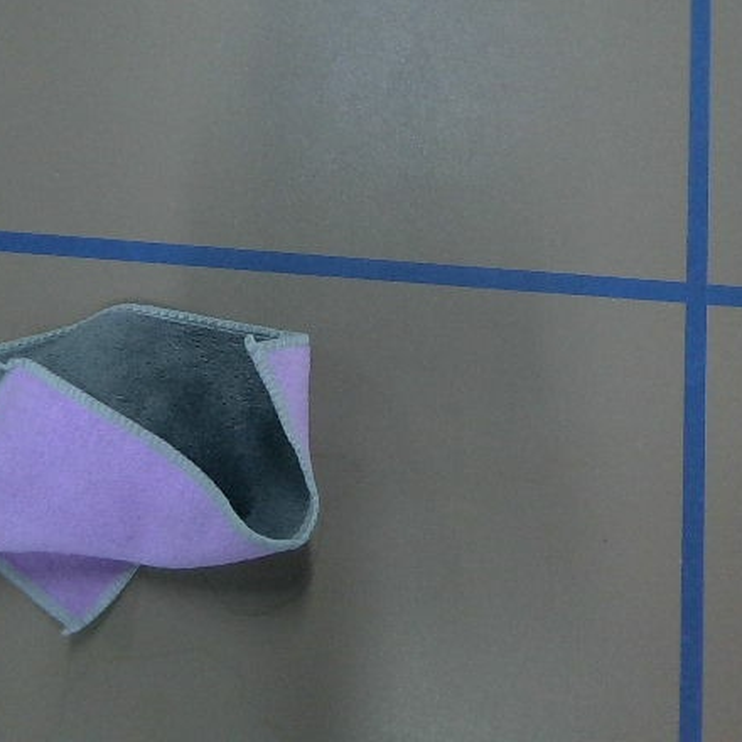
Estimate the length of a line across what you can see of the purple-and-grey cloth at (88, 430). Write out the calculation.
Physical size ≈ 11.7 cm
Endpoints: (61, 330), (129, 579)
Size in pixels = √((129 - 61)² + (579 - 330)²) = 258 px
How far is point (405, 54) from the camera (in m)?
0.392
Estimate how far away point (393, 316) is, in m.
0.371
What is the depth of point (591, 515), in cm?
35.6
